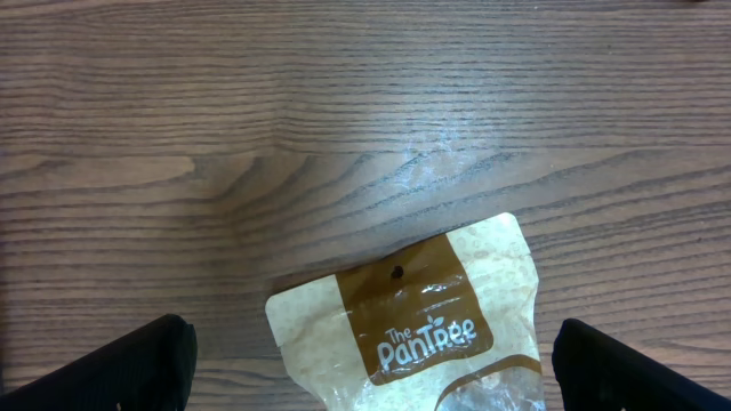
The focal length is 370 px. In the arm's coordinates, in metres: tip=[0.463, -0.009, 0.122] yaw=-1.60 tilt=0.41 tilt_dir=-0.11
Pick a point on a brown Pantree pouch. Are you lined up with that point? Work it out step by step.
Brown Pantree pouch: pixel (404, 335)
Spot straight below the gripper: (357, 253)
Error right in the image ≈ 0.025 m
Error up in the image ≈ -0.040 m
Image right, in the arm's axes = (cos(yaw), sin(yaw)) = (cos(-1.60), sin(-1.60)) = (-0.029, -1.000)
Image up, in the arm's axes = (-sin(yaw), cos(yaw)) = (1.000, -0.029)
Move = error right * image right + error up * image up = 0.025 * (-0.029, -1.000) + (-0.040) * (1.000, -0.029) = (-0.041, -0.024) m
Goal = tip + move = (0.463, -0.009) + (-0.041, -0.024) = (0.422, -0.033) m
Length of the move = sqrt((-0.041)^2 + (-0.024)^2) = 0.048 m
Lined up (within 0.02 m)? 0.048 >= 0.02, so no
